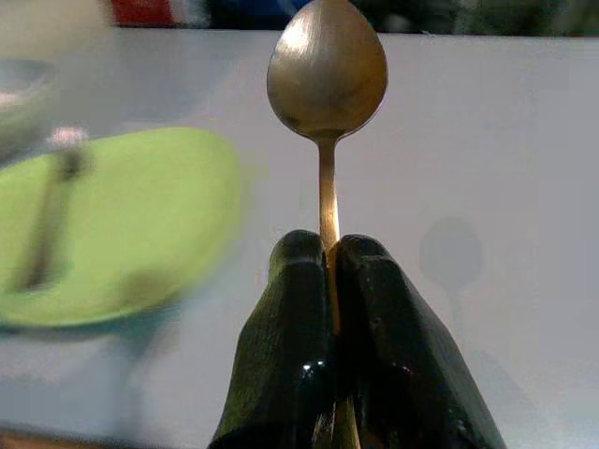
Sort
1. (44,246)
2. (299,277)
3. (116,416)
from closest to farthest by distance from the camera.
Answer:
(299,277)
(116,416)
(44,246)

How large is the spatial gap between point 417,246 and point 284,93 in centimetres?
15.5

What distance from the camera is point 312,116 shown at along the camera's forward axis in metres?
0.127

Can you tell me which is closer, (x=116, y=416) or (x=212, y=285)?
(x=116, y=416)

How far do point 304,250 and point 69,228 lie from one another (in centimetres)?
23.6

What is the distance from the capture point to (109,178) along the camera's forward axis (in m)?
0.306

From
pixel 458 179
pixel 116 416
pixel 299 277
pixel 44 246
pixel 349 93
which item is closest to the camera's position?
pixel 299 277

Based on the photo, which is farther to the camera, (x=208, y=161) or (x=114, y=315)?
(x=208, y=161)

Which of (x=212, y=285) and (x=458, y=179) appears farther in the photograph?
(x=458, y=179)

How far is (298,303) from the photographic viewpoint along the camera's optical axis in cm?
6.6

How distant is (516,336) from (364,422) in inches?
6.44

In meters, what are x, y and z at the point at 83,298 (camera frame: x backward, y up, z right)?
(-0.210, -0.044, -0.121)

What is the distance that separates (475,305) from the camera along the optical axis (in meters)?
0.209

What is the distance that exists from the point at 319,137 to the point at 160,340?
0.139m

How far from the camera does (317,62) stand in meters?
0.126

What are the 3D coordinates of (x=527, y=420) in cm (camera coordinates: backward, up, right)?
(-16.3, -8.6, 9.8)

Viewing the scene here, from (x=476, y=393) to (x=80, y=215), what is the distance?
0.926ft

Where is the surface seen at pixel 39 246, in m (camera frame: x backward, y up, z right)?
(-0.245, -0.017, -0.170)

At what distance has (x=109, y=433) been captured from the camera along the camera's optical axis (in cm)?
16.4

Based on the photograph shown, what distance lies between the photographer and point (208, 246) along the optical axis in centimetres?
23.6

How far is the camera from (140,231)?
0.257 meters

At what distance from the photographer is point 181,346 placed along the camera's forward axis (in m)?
0.194

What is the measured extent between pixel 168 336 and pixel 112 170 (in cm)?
17.8
